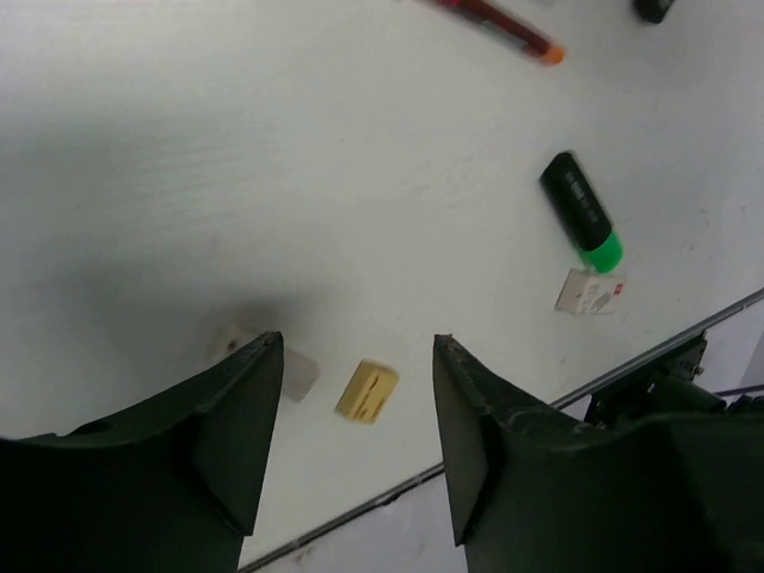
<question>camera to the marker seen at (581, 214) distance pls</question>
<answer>That's 29.2 centimetres.</answer>
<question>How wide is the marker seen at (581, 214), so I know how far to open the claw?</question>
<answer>About 2.4 centimetres.</answer>
